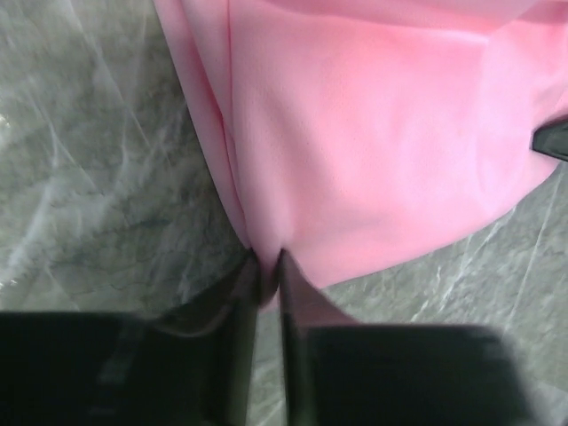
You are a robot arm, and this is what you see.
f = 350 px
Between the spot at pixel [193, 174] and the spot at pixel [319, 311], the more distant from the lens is the spot at pixel [193, 174].
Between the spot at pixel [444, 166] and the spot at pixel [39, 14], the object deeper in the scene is the spot at pixel [444, 166].
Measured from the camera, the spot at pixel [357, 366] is 3.1 cm away.
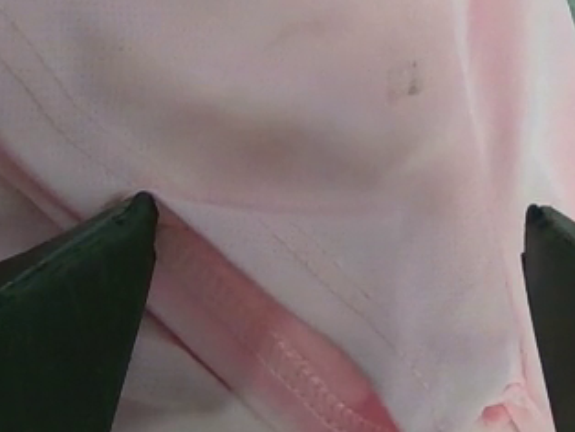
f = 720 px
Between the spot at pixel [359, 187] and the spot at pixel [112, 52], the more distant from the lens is the spot at pixel [359, 187].
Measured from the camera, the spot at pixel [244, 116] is 15.9 cm away.
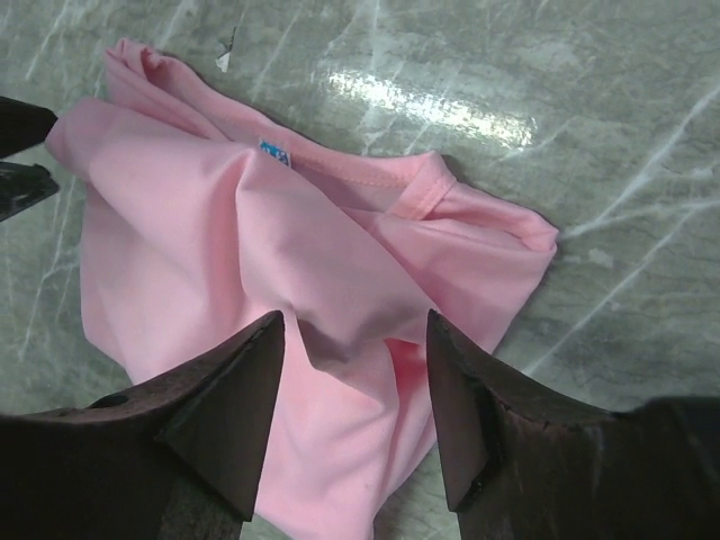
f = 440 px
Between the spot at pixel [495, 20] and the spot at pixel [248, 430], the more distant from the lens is the spot at pixel [495, 20].
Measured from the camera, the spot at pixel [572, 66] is 15.5 cm away.
